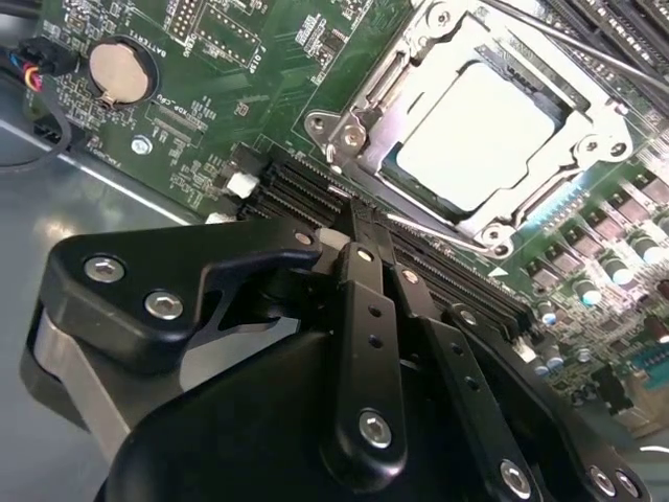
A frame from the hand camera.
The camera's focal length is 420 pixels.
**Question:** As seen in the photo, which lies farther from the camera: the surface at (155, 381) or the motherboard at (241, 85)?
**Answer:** the motherboard at (241, 85)

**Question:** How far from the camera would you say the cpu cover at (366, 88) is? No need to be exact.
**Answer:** ~0.14 m

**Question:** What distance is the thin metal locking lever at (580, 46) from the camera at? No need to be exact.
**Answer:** ~0.13 m

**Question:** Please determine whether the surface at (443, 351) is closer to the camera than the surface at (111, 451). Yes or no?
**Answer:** no

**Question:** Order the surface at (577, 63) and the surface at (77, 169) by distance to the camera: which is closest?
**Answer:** the surface at (577, 63)

